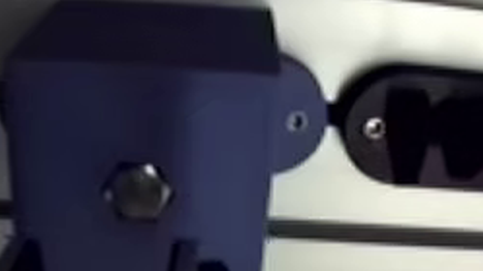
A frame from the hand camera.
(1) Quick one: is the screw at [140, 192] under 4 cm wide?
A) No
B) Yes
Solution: B)
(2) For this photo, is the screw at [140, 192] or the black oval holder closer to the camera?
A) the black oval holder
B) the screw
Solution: B)
